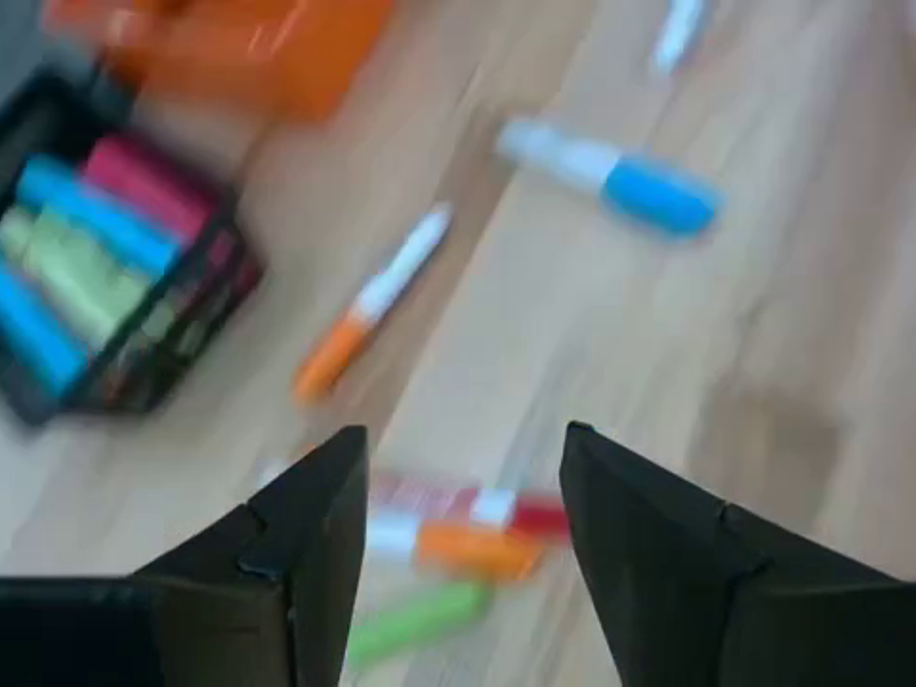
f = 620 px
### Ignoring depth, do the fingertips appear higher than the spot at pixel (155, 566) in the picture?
Yes.

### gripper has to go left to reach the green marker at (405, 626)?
Yes.

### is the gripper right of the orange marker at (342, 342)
Yes.

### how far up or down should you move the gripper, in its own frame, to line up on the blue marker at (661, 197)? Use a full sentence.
The up/down move of the end effector in its own frame that lines it up with the blue marker at (661, 197) is 1.3 inches up.

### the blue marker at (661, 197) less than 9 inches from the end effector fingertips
Yes.

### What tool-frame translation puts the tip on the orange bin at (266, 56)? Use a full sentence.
The hand-frame displacement from the fingertips to the orange bin at (266, 56) is 2.6 inches left, 3.2 inches up and 6.3 inches forward.

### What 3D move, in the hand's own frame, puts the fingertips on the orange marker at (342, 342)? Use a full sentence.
Using the gripper's own axes, the move from the fingertips to the orange marker at (342, 342) is 1.4 inches left, 0.8 inches down and 4.7 inches forward.

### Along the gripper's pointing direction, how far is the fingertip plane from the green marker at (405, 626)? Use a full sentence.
The axial distance from the jaws to the green marker at (405, 626) is 2.1 inches.

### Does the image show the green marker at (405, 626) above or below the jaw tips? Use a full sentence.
The green marker at (405, 626) appears below the jaw tips in the image.

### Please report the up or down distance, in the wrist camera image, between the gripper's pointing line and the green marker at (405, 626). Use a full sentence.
Looking through the wrist camera, the vertical separation between the gripper's forward line and the green marker at (405, 626) is 3.5 inches down.

